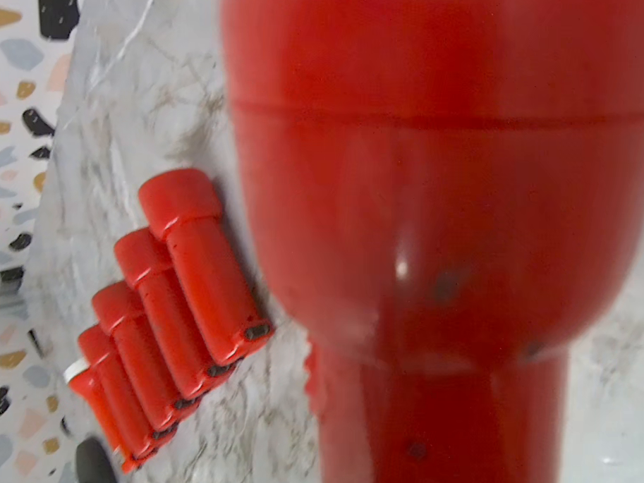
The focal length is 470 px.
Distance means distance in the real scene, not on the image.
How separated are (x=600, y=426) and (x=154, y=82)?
0.387m

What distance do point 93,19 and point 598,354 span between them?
1.616ft

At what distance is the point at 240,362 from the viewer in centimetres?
37.8

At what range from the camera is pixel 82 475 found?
0.701 metres

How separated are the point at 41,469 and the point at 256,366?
2.131 feet

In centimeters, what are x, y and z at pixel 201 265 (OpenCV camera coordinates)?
(-7.2, 1.5, 33.2)

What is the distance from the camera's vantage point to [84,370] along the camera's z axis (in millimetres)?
539

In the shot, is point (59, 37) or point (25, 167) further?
point (25, 167)

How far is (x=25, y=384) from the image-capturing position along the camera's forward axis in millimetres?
884

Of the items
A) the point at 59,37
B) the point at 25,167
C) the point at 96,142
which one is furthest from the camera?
the point at 25,167

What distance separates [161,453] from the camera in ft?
1.746

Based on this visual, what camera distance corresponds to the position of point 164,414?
42.4 centimetres

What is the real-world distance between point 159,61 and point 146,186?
0.111 meters

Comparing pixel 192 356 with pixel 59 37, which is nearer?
pixel 192 356

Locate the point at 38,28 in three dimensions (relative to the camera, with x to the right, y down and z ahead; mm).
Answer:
(-263, -192, 556)

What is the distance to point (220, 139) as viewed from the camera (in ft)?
1.157

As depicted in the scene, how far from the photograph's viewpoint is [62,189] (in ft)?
2.095
